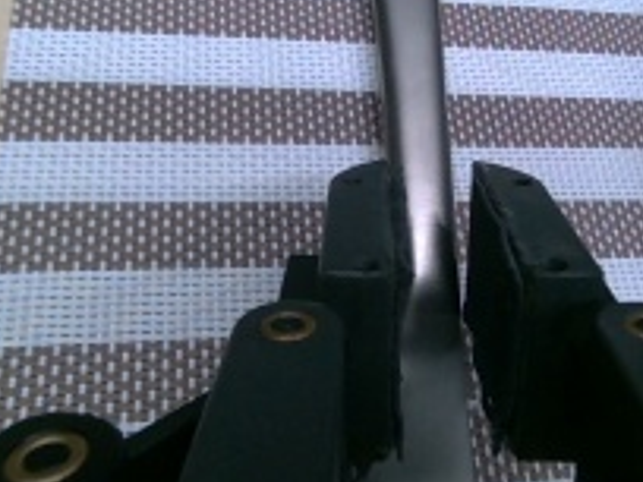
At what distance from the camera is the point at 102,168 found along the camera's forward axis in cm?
11.4

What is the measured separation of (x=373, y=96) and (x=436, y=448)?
0.065 meters

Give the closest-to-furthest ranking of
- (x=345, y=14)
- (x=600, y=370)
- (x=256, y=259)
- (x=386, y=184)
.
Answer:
1. (x=600, y=370)
2. (x=386, y=184)
3. (x=256, y=259)
4. (x=345, y=14)

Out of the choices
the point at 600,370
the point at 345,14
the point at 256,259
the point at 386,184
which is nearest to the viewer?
the point at 600,370

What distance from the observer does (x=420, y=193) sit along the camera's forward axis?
0.098m

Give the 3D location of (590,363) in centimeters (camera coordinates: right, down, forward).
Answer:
(2.8, 1.3, 7.1)

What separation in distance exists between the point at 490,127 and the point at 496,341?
5.6cm

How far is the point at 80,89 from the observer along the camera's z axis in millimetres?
119

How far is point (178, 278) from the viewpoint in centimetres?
10.9

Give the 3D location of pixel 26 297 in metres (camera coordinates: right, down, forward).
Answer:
(-0.043, 0.008, 0.105)

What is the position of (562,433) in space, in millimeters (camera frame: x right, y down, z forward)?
(28, 22, 78)

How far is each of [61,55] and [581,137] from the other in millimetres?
97

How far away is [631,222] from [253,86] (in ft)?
0.242

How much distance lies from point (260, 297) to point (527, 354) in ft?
0.155

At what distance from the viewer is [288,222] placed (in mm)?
115

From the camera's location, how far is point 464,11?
13.6 centimetres

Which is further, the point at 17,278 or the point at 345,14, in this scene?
the point at 345,14

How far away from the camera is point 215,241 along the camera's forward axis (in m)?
0.112

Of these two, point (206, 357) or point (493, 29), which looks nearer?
point (206, 357)

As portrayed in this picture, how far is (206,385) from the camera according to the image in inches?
4.09

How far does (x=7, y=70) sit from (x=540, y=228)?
0.092m

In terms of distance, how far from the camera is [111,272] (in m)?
0.108
